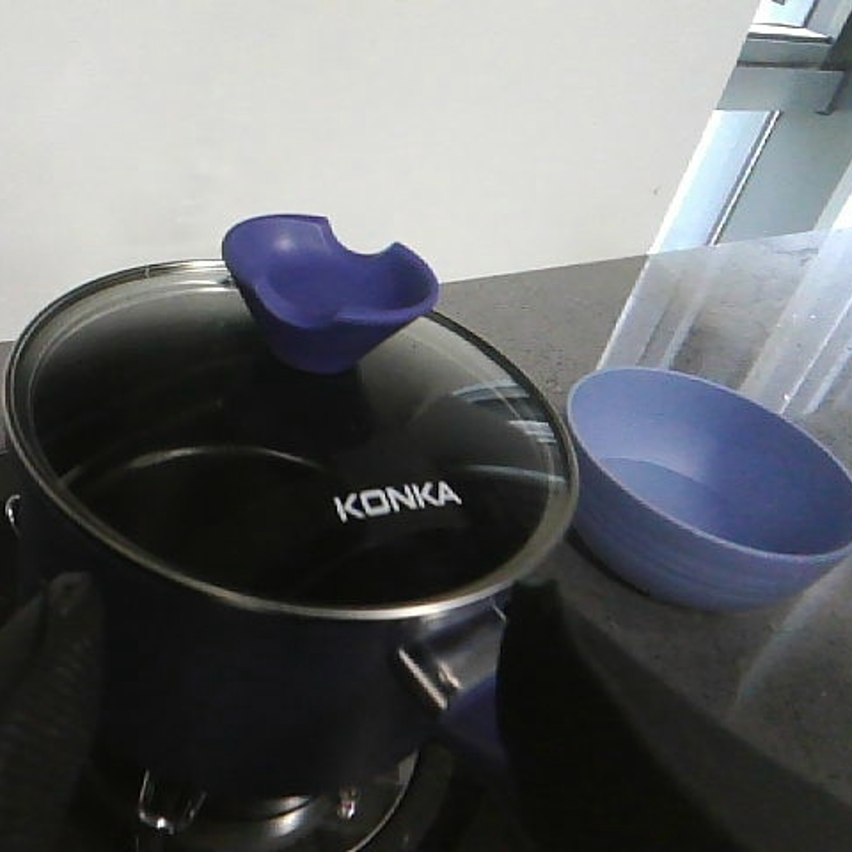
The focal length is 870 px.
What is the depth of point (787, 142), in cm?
161.7
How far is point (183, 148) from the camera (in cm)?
49.7
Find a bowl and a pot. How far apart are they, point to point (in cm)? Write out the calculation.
Bowl: pixel (712, 504), depth: about 49.2 cm
Pot: pixel (251, 664), depth: about 20.8 cm
Offset across the image: about 23.9 cm
Depth offset = 49.2 - 20.8 = 28.4 cm
Total distance = sqrt(offset across the image^2 + depth offset^2) = sqrt(23.9^2 + 28.4^2) = 37.1 cm
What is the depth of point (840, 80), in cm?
154.3
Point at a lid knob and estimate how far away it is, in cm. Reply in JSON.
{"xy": [322, 300], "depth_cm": 23.9}
